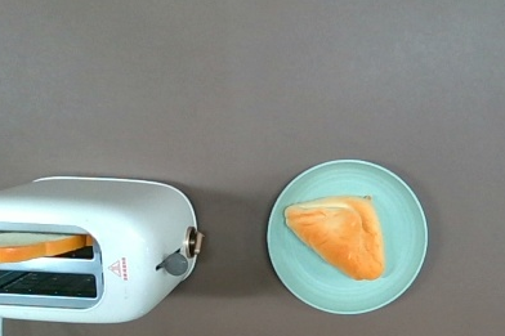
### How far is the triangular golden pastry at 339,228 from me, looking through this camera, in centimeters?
59.2 cm.

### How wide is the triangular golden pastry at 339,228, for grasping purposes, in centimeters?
9.5 cm.

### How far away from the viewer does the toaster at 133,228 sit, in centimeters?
49.0 cm.

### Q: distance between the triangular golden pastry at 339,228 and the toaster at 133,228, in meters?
0.231 m.

